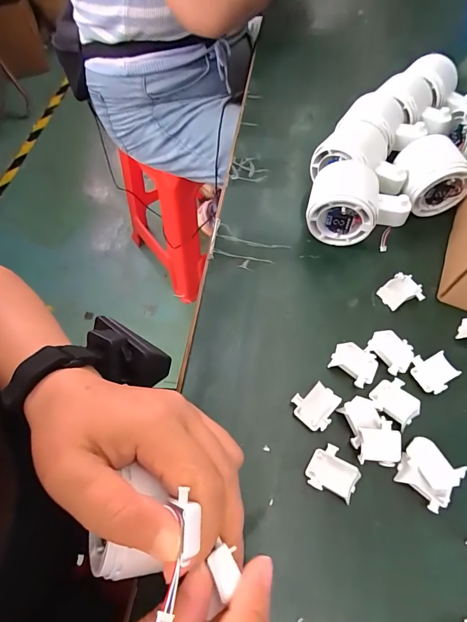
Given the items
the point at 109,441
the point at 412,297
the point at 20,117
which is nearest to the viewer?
the point at 109,441

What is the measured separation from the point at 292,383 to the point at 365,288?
0.364 ft

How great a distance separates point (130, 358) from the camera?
10.14 inches

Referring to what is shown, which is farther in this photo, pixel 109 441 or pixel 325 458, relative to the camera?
pixel 325 458

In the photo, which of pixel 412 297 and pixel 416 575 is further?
pixel 412 297

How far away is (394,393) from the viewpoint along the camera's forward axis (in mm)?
267

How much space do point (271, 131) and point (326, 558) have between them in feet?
1.339

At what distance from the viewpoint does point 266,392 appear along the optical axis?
0.902 feet

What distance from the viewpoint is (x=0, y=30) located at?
4.689 ft

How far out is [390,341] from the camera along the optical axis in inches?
11.21

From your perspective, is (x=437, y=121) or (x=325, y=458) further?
(x=437, y=121)

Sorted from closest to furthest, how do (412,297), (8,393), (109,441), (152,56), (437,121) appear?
(109,441) → (8,393) → (412,297) → (437,121) → (152,56)

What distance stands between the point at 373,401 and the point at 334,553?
10.2cm

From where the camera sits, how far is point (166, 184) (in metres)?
0.816

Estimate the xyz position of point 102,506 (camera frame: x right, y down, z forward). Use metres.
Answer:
(-0.055, 0.082, 0.153)

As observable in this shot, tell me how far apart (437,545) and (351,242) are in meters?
0.234

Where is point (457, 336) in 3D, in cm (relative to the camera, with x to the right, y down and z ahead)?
(18.4, 2.1, 29.8)

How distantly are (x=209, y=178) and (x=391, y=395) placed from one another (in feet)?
1.919

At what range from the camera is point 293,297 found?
0.314 meters

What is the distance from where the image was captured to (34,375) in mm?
223

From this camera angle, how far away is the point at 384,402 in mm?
263

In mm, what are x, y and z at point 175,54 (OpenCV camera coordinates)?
(-95, -424, 599)

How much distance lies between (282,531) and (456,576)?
0.350 feet
